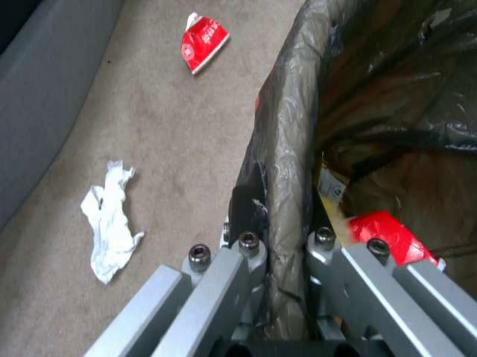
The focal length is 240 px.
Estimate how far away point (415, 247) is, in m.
0.253
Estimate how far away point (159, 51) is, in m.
0.785
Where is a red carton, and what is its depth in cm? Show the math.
Location: (203, 41)
Opposite edges: (182, 57), (215, 20)
Span in pixels = √((215 − 182)² + (57 − 20)²) = 50 px
Actual span ≈ 15.4 cm
Distance = focal length × actual span / span in pixels = 240 × 15.4 / 50 = 73.9 cm
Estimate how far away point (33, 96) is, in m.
0.554
